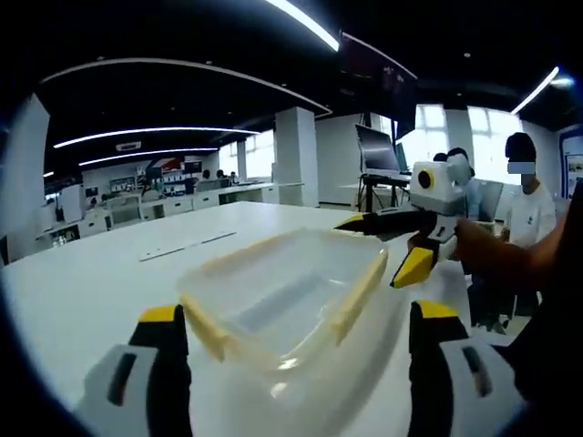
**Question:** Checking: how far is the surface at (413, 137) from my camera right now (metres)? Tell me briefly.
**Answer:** 3.73 metres or so.

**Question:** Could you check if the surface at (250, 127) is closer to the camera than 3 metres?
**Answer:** no

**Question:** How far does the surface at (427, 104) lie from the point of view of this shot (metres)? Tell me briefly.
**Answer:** About 3.20 metres.

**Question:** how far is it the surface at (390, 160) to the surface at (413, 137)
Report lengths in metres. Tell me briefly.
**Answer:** Straight line: 4.01 metres.

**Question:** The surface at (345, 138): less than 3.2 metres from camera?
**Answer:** no

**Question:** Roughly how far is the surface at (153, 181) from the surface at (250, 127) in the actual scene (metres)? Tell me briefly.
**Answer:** The distance is about 3.29 metres.

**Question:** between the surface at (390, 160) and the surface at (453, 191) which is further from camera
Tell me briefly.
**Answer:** Probably the surface at (390, 160).

